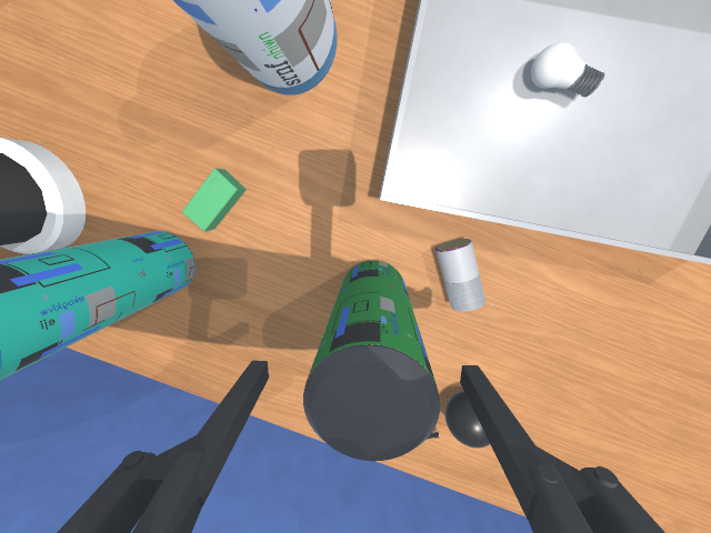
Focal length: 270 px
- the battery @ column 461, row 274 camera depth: 0.194 m
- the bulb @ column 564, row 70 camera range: 0.158 m
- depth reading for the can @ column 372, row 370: 0.095 m
